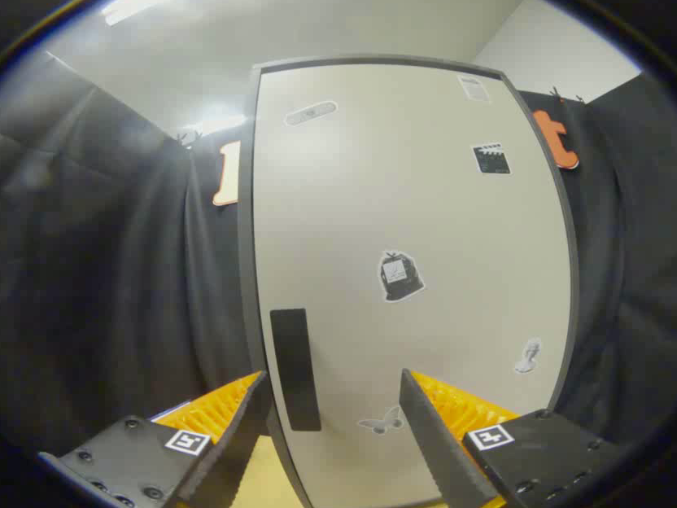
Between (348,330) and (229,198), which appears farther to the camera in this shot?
(229,198)

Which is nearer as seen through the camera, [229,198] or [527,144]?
[527,144]

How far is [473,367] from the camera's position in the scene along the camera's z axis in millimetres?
203

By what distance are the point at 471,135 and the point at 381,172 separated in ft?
0.38

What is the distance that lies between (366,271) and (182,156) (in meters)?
0.97

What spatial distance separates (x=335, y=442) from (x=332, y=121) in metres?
0.37

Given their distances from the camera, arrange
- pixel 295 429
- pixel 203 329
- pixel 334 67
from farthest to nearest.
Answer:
pixel 203 329
pixel 334 67
pixel 295 429

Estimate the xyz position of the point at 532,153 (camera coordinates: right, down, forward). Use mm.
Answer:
(216, -133, 219)

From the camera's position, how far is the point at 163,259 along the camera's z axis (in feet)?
2.38

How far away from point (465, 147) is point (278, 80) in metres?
0.23

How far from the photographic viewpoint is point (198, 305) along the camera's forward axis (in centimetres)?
77.9

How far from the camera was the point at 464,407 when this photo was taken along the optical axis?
0.09 m

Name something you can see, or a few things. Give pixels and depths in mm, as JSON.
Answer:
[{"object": "dark upright handle", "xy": [294, 369], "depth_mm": 210}]

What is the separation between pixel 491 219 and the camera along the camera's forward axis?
0.714 ft

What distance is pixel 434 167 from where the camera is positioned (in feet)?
0.74

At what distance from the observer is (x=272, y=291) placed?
22.1cm

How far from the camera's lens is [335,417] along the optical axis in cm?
20.4

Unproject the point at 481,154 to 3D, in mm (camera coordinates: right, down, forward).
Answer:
(143, -118, 224)
